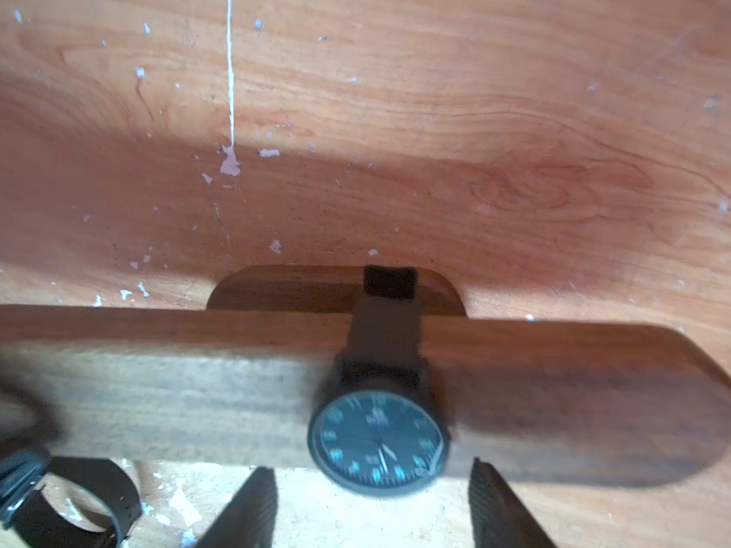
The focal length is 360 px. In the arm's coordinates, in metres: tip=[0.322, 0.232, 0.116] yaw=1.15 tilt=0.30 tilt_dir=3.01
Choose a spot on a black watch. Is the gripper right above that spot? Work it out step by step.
Black watch: at (378, 442)
Spot straight below the gripper: (380, 461)
Gap right in the picture: about 0.000 m
Gap up in the picture: about 0.005 m
Picture right, in the arm's axes = (cos(yaw), sin(yaw)) = (cos(1.15), sin(1.15)) = (0.408, 0.913)
Picture up, in the arm's axes = (-sin(yaw), cos(yaw)) = (-0.913, 0.408)
Move = gap right * picture right + gap up * picture up = 0.000 * (0.408, 0.913) + 0.005 * (-0.913, 0.408) = (-0.005, 0.002) m
Target = tip + move = (0.322, 0.232) + (-0.005, 0.002) = (0.317, 0.234) m
Distance to move = sqrt((-0.005)^2 + 0.002^2) = 0.005 m
Lined up (within 0.02 m)? 0.005 < 0.02, so yes
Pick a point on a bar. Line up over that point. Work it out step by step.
Bar: at (148, 390)
Spot straight below the gripper: (380, 461)
Gap right in the picture: about -0.071 m
Gap up in the picture: about 0.014 m
Picture right, in the arm's axes = (cos(yaw), sin(yaw)) = (cos(1.15), sin(1.15)) = (0.408, 0.913)
Picture up, in the arm's axes = (-sin(yaw), cos(yaw)) = (-0.913, 0.408)
Move = gap right * picture right + gap up * picture up = -0.071 * (0.408, 0.913) + 0.014 * (-0.913, 0.408) = (-0.042, -0.059) m
Target = tip + move = (0.322, 0.232) + (-0.042, -0.059) = (0.280, 0.173) m
Distance to move = sqrt((-0.042)^2 + (-0.059)^2) = 0.072 m
Lined up to begin with (within 0.02 m)? 0.072 >= 0.02, so no
